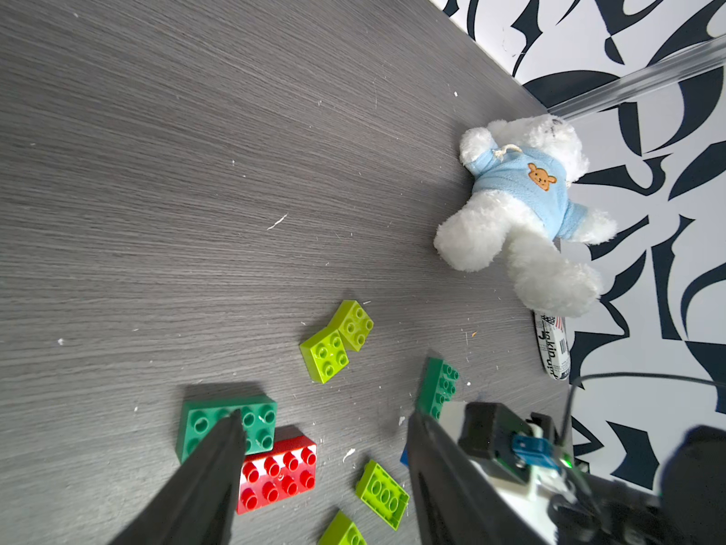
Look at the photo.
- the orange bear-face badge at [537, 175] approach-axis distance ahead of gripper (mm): 333
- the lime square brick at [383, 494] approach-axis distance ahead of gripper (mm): 108
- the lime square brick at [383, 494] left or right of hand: right
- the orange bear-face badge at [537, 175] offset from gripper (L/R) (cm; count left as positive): -27.9
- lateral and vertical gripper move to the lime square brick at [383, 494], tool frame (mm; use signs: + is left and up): [-62, -238]
